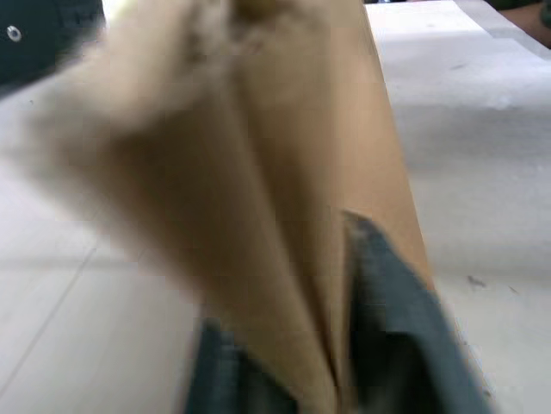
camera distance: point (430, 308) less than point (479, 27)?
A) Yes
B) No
A)
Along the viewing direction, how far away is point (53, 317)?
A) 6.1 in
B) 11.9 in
A)
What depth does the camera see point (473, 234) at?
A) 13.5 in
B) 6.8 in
B)
